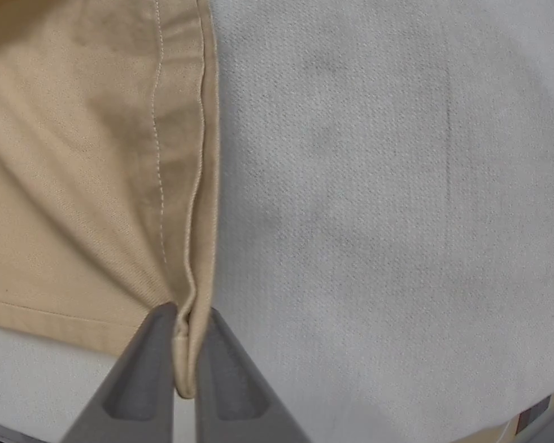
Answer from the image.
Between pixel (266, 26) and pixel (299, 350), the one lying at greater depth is pixel (299, 350).
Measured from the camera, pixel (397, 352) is 15.9 cm away.
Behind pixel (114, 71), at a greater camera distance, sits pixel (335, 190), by 4.0 cm.
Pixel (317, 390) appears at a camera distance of 15.5 cm.
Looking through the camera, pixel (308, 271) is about 14.2 cm away.
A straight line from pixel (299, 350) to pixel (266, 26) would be 15.9 cm long.
